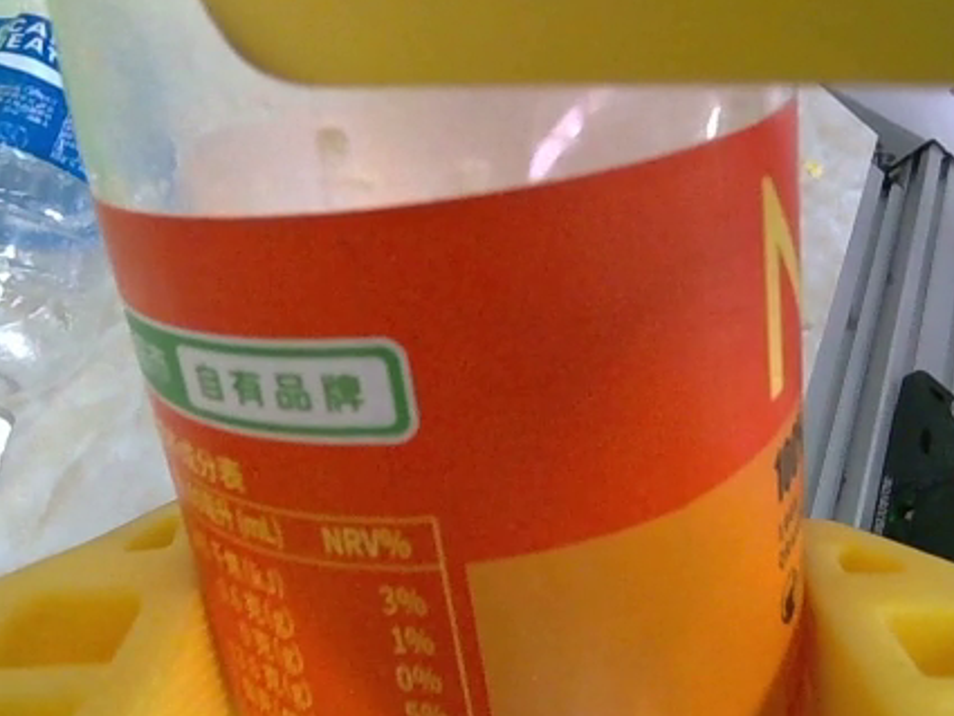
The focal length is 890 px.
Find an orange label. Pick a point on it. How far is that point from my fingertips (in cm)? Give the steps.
Where the fingertips would meet: pixel (522, 561), depth ~ 9.4 cm
Orange label: pixel (481, 434), depth ~ 5.2 cm
Forward = object depth - fingertip depth = 5.2 - 9.4 = -4.2 cm
Right of the fingertips ~ -0.3 cm
Down from the fingertips ~ -2.3 cm
Total distance = sqrt(forward**2 + right**2 + down**2) = sqrt((-4.2)**2 + (-0.3)**2 + (-2.3)**2) = 4.8 cm
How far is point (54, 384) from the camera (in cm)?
28.3
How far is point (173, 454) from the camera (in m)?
0.062
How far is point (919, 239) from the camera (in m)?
0.571
